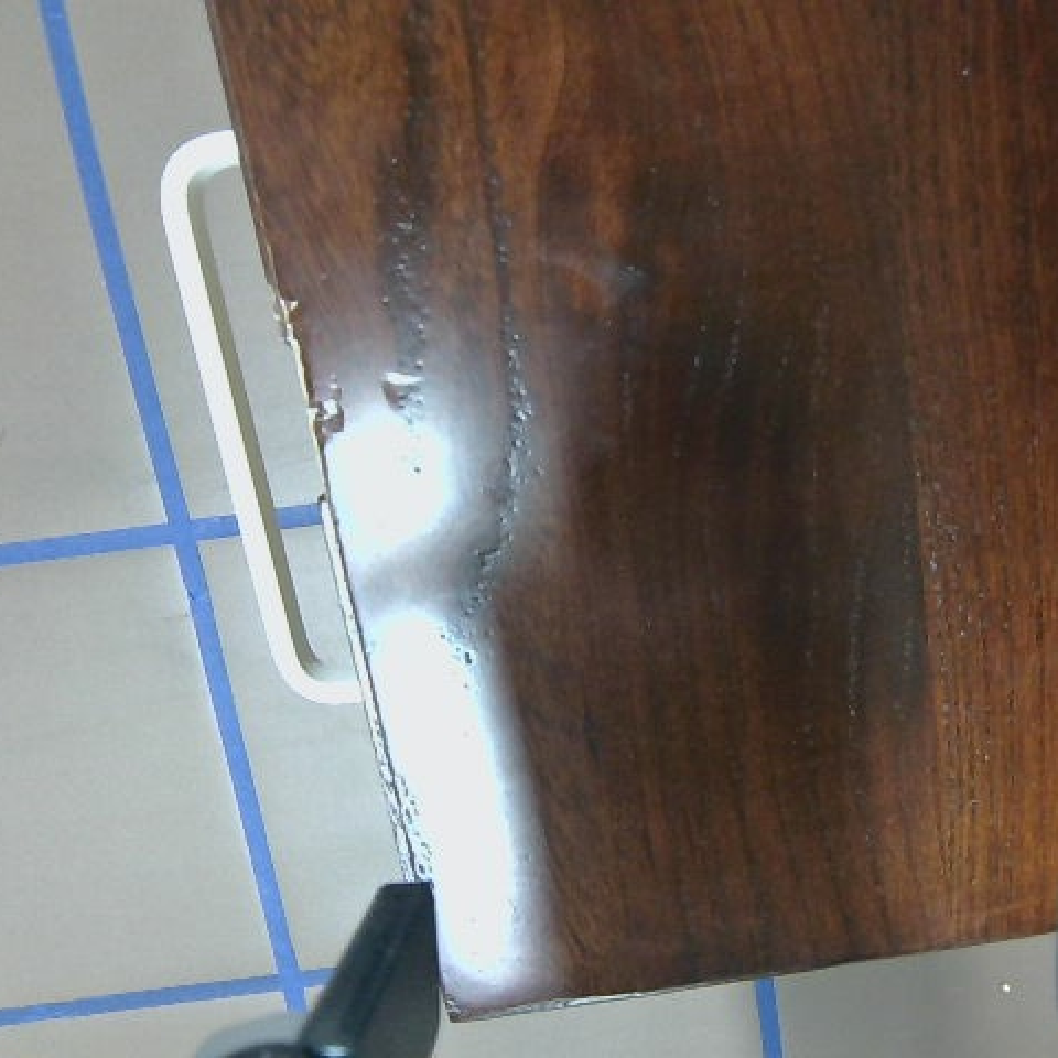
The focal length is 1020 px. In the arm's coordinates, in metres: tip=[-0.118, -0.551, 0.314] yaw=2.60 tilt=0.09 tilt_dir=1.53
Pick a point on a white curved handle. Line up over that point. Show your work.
White curved handle: at (206, 155)
Spot straight below the gripper: (692, 671)
Gap right in the picture ≈ -0.128 m
Gap up in the picture ≈ 0.139 m
Picture right, in the arm's axes = (cos(yaw), sin(yaw)) = (cos(2.60), sin(2.60)) = (-0.857, 0.516)
Picture up, in the arm's axes = (-sin(yaw), cos(yaw)) = (-0.516, -0.857)
Move = gap right * picture right + gap up * picture up = -0.128 * (-0.857, 0.516) + 0.139 * (-0.516, -0.857) = (0.038, -0.185) m
Target = tip + move = (-0.118, -0.551) + (0.038, -0.185) = (-0.080, -0.736) m
Distance to move = sqrt(0.038^2 + (-0.185)^2) = 0.189 m
Lined up already (within 0.02 m)? 0.189 >= 0.02, so no
